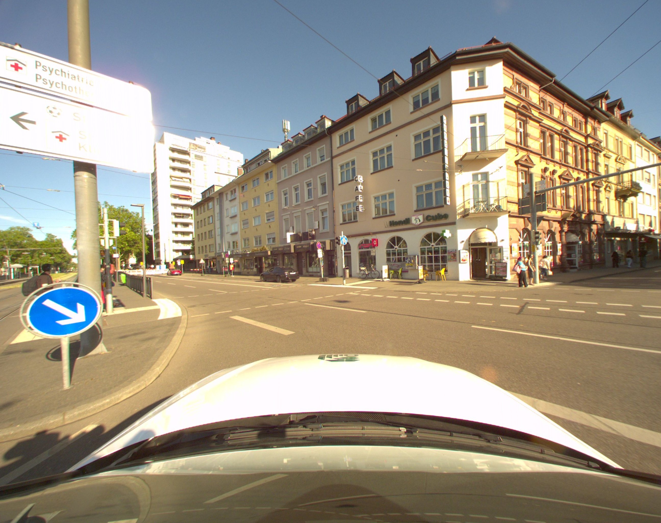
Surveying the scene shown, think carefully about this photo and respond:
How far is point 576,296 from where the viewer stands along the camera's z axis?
29.1 feet

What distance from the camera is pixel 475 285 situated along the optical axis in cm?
1290

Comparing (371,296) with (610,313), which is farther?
(371,296)

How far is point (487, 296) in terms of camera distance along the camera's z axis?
30.9ft

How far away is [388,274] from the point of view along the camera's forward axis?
20.4 meters

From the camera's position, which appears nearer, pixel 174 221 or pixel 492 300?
pixel 492 300

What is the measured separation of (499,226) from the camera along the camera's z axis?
52.3ft

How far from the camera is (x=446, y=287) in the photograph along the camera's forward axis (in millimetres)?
12579

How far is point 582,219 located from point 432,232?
15588mm

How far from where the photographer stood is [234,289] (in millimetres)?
15286

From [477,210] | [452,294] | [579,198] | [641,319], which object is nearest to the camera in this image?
[641,319]

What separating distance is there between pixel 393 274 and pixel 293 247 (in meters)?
11.9

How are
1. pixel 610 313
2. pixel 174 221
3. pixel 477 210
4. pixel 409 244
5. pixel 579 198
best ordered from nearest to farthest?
pixel 610 313, pixel 477 210, pixel 409 244, pixel 579 198, pixel 174 221

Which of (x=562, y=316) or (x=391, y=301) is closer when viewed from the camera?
(x=562, y=316)

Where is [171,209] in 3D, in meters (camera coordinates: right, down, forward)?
(-48.42, -14.93, 73.28)

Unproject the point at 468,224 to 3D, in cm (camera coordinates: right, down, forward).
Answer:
(872, -228, 1619)

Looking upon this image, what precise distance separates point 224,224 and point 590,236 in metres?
47.7

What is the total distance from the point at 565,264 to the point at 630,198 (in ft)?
62.6

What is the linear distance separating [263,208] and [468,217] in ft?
85.4

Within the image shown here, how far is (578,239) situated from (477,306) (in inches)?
818

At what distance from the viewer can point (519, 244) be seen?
16.8 meters

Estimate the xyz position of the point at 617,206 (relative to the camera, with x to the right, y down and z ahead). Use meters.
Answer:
(30.45, -5.71, 26.71)

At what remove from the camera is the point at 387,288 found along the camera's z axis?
13333 millimetres
